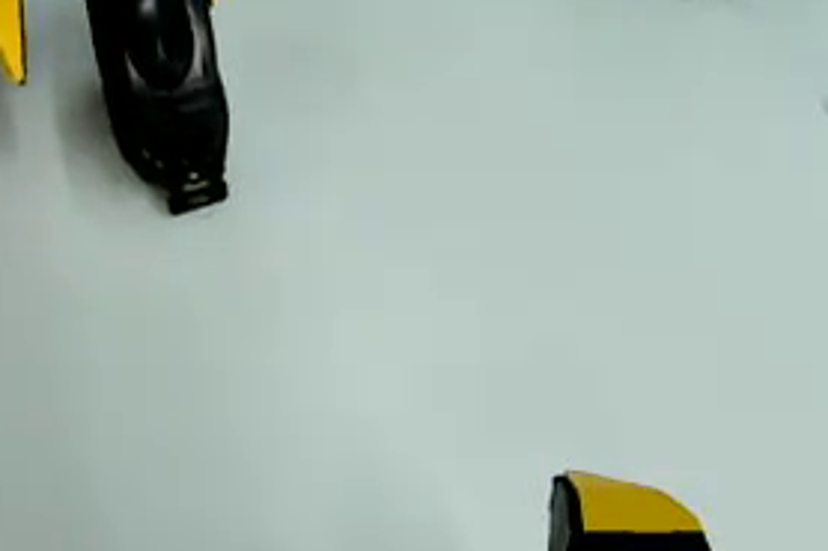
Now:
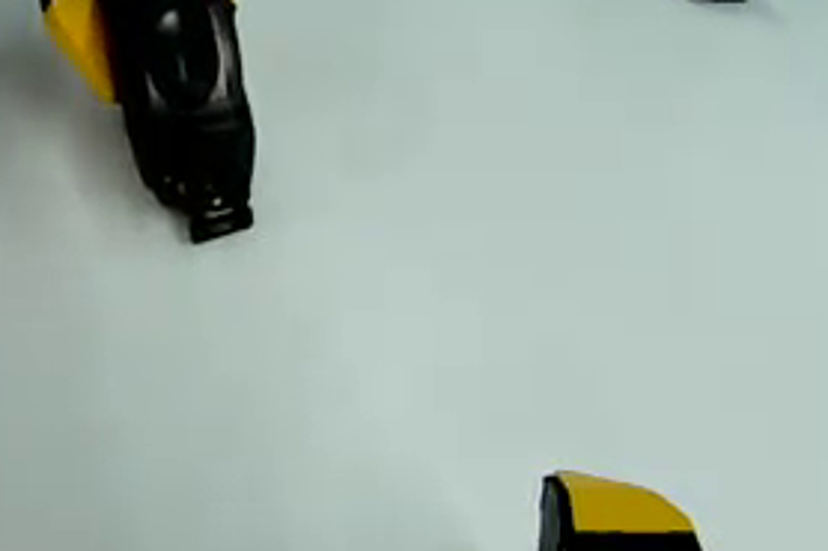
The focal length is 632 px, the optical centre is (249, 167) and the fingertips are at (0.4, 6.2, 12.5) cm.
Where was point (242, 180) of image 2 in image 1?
[217, 157]
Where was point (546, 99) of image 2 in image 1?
[513, 82]
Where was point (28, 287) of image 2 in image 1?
[16, 265]
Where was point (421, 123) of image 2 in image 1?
[392, 106]
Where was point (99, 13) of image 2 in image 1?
[83, 0]
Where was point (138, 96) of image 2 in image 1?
[119, 78]
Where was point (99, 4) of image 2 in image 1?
out of view
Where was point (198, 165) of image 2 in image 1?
[175, 143]
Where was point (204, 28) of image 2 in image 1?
[180, 13]
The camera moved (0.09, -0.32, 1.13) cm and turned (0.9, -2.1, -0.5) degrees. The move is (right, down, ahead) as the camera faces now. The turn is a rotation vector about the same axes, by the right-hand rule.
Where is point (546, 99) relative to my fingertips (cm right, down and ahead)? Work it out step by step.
Match in image 1: (513, 82)
Lens distortion: too large to triangulate
Depth by eye ≈ 27.7 cm
Right of the camera ≈ 14.2 cm
Down from the camera ≈ -3.3 cm
From the fingertips = (right, down, depth) - fingertips = (14.2, -3.3, 27.7) - (0.4, 6.2, 12.5) = (13.8, -9.5, 15.2) cm
Is that point where the fingertips would close? no
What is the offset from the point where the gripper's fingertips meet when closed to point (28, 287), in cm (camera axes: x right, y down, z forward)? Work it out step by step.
Match in image 1: (16, 265)
Lens distortion: small
With the camera's turn undone = (16, 265) rotated by (-0.9, 2.1, 0.5) degrees = (41, 272)
Shift in y = 272 - 287 = -15 px
Pixels from centre = 272 - 167 = 105 px
Depth = (focal length × move down - pixels from centre × move ahead) / shift = (632 × (-0.32) - 105 × 1.13) / (-15) = (-202.24 - 118.65) / (-15) = -320.89 / (-15) = 21.4 cm
Right of the camera ≈ -7.9 cm
Down from the camera ≈ 4.3 cm
From the fingertips = (right, down, depth) - fingertips = (-7.9, 4.3, 21.4) - (0.4, 6.2, 12.5) = (-8.3, -1.9, 8.9) cm
Is that point where the fingertips would close? no
